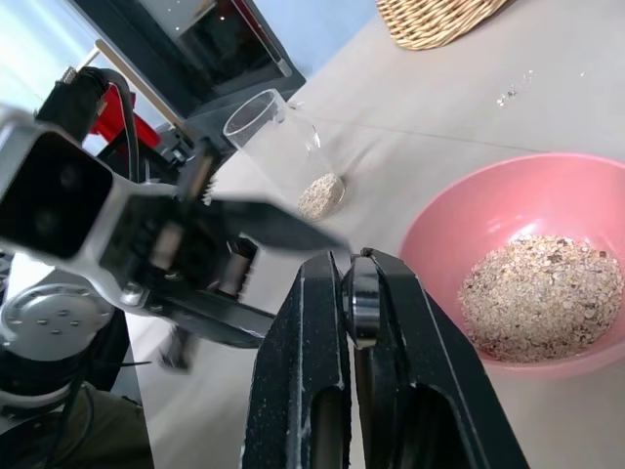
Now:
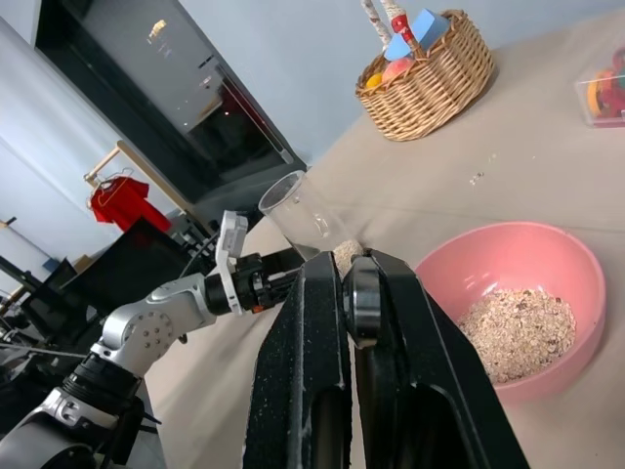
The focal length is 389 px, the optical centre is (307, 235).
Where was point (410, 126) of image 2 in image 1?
[430, 31]
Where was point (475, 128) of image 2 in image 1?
[509, 35]
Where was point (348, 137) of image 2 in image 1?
[354, 44]
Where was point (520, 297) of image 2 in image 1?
[552, 247]
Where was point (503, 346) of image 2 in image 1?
[528, 306]
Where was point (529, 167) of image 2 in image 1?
[576, 86]
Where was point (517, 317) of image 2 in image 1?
[548, 271]
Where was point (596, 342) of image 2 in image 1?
out of view
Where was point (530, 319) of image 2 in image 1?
[565, 275]
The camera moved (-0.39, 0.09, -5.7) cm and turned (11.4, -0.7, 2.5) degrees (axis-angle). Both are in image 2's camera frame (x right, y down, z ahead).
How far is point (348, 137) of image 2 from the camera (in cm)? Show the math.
Match in image 1: (354, 44)
Lens distortion: small
Corrected for the turn = (354, 44) rotated by (-11.4, 0.7, -2.5) degrees = (349, 131)
Parallax in y = 131 - 137 = -6 px, too small to triangulate
Depth by eye: about 79.2 cm
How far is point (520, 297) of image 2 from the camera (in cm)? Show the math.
Match in image 1: (552, 247)
Lens distortion: small
Corrected for the turn = (552, 247) rotated by (-11.4, 0.7, -2.5) degrees = (567, 315)
Parallax in x = 567 - 520 = 47 px
Pixels from centre = 567 - 307 = 260 px
Depth = (focal length * move right - pixels from centre * move ahead) / parallax = (389 * (-0.39) - 260 * (-5.7)) / 47 = (-151.71 - (-1482)) / 47 = 1330.29 / 47 = 28.3 cm
